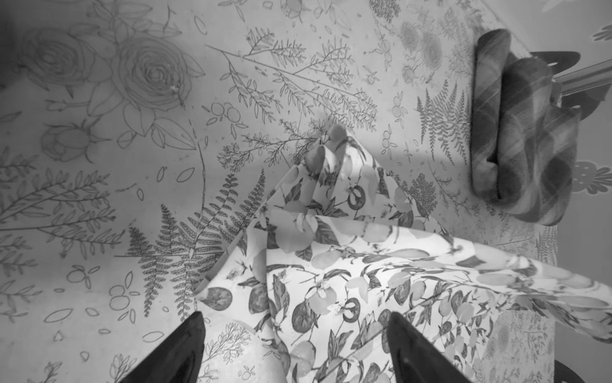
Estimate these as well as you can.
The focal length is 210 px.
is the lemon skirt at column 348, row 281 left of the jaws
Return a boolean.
False
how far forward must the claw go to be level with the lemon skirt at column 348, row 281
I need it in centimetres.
5.8 cm forward.
